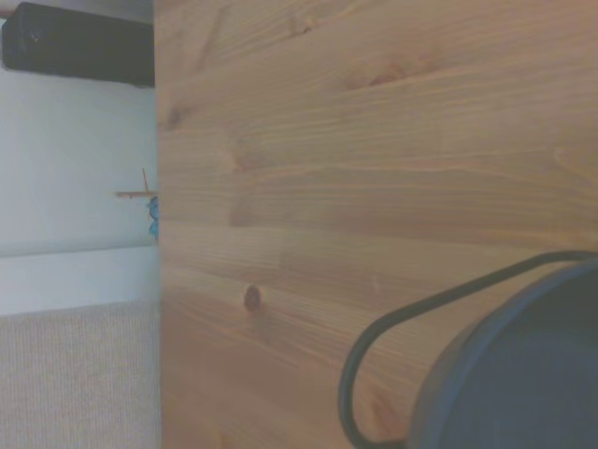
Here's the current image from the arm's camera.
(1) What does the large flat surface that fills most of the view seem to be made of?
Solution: It seems to be made of light brown wood.
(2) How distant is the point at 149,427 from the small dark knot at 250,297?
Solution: Approx. 0.264 m.
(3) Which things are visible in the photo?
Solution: A tabletop, a dark round container with a handle, a long black object, a small blue object, a wall and a beige textured surface.
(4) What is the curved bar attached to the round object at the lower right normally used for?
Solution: It is normally used as a handle for holding or lifting the object.
